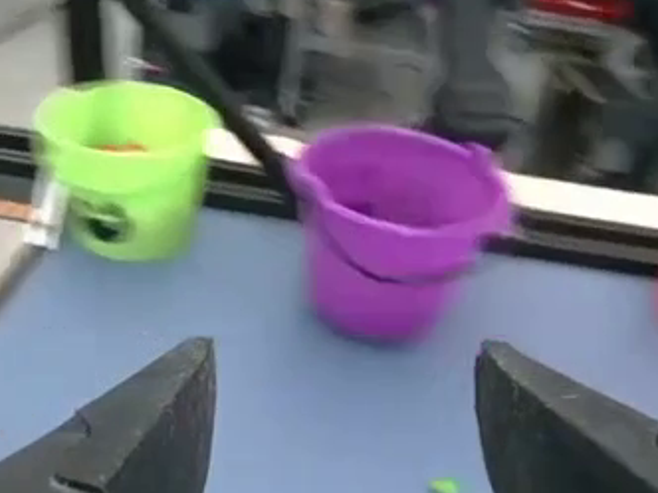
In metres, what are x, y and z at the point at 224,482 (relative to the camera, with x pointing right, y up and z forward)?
(-0.066, -0.149, 0.400)

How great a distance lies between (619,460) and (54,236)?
0.582 metres

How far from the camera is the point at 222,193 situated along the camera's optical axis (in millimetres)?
659

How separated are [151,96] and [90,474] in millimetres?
584

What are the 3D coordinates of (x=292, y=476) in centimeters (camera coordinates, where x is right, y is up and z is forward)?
(-2.4, -14.8, 41.0)

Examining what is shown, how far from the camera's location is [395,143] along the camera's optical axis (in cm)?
55.1

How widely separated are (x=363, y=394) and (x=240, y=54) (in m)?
2.680

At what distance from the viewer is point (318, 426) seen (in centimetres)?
44.7

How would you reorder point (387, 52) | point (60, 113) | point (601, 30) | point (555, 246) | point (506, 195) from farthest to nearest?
point (601, 30) → point (387, 52) → point (555, 246) → point (60, 113) → point (506, 195)

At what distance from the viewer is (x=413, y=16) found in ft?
10.782

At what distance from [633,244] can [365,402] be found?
0.385 meters

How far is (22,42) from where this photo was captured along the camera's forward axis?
3.149m

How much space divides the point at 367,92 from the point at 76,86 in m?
2.733

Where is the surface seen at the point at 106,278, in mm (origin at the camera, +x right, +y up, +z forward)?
(-193, -27, 542)

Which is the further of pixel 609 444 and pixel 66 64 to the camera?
pixel 66 64

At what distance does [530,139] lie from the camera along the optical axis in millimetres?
2520

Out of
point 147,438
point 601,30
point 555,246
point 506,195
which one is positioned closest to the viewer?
point 147,438

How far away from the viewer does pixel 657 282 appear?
2.171 feet

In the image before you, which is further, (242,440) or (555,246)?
(555,246)

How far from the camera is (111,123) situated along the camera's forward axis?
1.972 feet

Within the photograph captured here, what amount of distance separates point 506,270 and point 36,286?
17.15 inches

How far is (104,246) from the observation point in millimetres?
558

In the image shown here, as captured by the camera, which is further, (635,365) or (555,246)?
(555,246)
